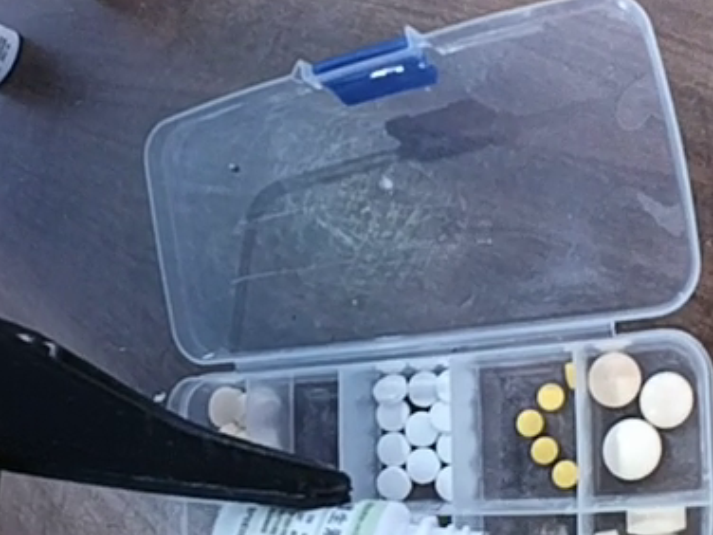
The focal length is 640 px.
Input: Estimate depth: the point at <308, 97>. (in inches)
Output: 7 inches
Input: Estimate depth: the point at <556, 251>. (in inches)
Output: 6 inches
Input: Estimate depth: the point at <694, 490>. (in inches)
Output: 4 inches
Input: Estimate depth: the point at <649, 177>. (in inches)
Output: 5 inches
